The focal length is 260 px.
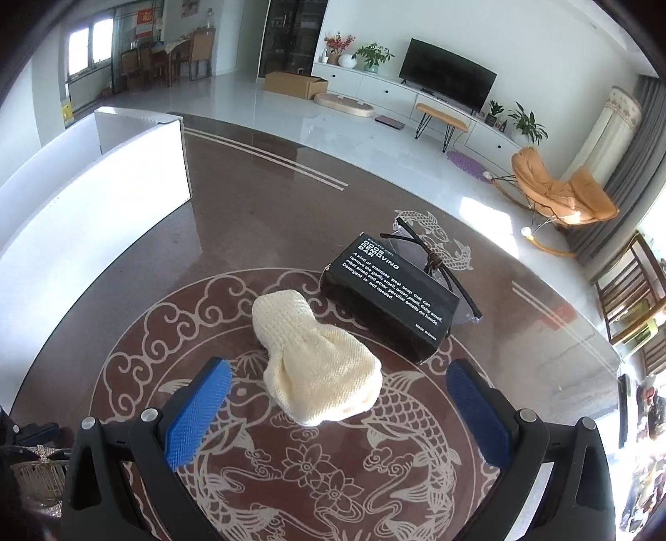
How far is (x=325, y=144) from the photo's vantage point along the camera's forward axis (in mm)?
1483

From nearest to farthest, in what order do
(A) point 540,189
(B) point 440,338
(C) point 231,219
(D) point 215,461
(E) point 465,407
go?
1. (E) point 465,407
2. (D) point 215,461
3. (B) point 440,338
4. (C) point 231,219
5. (A) point 540,189

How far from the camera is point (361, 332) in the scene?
7.80 inches

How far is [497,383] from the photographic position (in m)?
0.196

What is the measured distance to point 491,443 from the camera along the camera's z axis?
0.199 feet

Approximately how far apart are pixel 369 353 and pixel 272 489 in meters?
0.108

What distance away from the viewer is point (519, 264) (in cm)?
31.2

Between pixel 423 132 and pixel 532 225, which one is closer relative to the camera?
pixel 532 225

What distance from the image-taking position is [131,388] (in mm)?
127

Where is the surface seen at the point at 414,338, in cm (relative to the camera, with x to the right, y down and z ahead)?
(5.5, 3.7, 17.5)

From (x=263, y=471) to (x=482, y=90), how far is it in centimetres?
268.6

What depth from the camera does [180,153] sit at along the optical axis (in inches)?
7.11

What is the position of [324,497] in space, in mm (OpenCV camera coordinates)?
(-8, 135, 123)

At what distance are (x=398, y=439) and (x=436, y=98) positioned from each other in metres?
2.522

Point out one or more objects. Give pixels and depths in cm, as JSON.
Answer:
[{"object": "black box", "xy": [387, 294], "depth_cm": 18.4}, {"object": "cream knitted cloth", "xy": [316, 366], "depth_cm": 13.5}, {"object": "desk", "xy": [250, 217], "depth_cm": 24.7}]

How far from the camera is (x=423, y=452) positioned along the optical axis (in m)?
0.152

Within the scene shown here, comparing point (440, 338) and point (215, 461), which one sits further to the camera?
point (440, 338)
